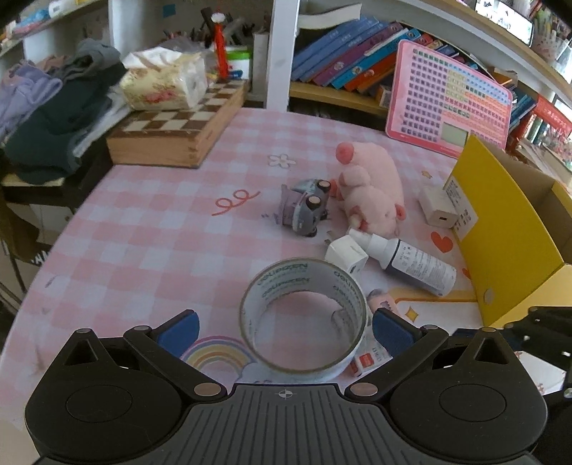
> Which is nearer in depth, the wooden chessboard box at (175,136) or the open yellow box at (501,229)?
The open yellow box.
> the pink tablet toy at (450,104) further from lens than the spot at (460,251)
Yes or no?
Yes.
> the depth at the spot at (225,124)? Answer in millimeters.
Roughly 403 mm.
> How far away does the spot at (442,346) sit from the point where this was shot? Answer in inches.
It's 3.0 in away.
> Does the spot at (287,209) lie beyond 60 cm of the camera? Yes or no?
No.
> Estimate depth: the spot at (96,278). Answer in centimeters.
Estimated at 21.2 cm.
